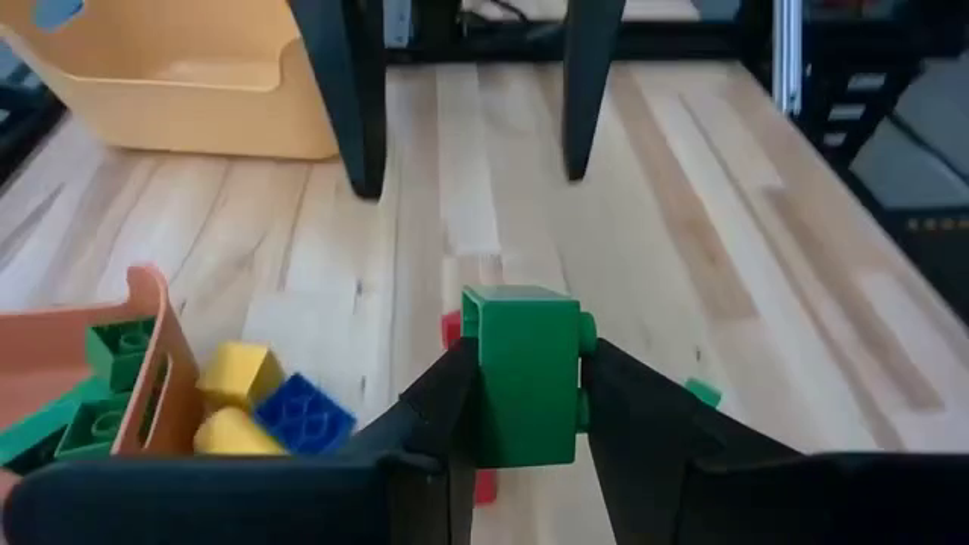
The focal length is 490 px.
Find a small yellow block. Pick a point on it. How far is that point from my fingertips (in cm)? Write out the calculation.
Where the fingertips would meet: pixel (534, 362), depth ≈ 11.0 cm
Small yellow block: pixel (239, 379), depth ≈ 26.4 cm
Forward = object depth - fingertip depth = 26.4 - 11.0 = 15.4 cm
Right of the fingertips ≈ -14.5 cm
Down from the fingertips ≈ 3.6 cm
Total distance = sqrt(forward^2 + right^2 + down^2) = sqrt(15.4^2 + (-14.5)^2 + 3.6^2) = 21.5 cm
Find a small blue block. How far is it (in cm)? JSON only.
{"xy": [300, 417], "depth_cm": 26.1}
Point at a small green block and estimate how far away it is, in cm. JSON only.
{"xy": [115, 341], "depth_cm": 25.3}
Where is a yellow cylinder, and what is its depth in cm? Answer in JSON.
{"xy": [230, 433], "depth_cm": 24.6}
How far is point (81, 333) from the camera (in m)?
0.27
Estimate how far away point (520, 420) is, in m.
0.09
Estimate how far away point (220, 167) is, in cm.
42.6
